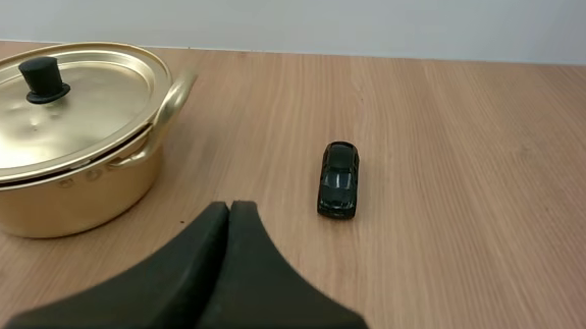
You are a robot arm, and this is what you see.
Any idea how wide the small dark car is?
1 in.

Which is further off, the pot or the small dark car?
The small dark car.

The lid — depth?
11 in.

